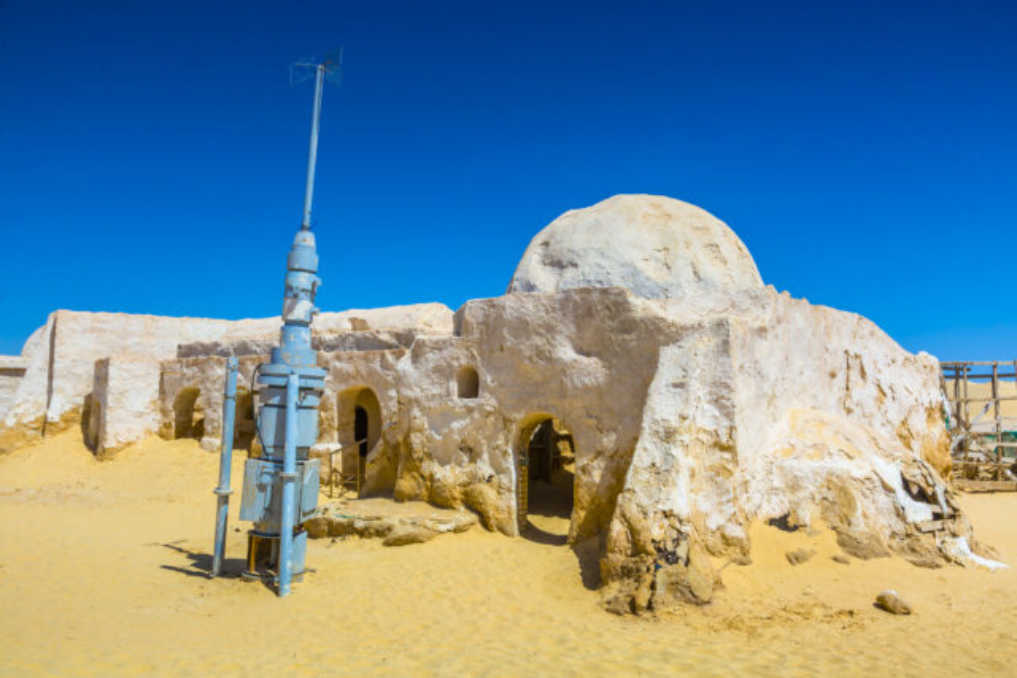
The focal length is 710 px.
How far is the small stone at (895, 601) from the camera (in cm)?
762.9
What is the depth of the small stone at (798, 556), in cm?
866.4
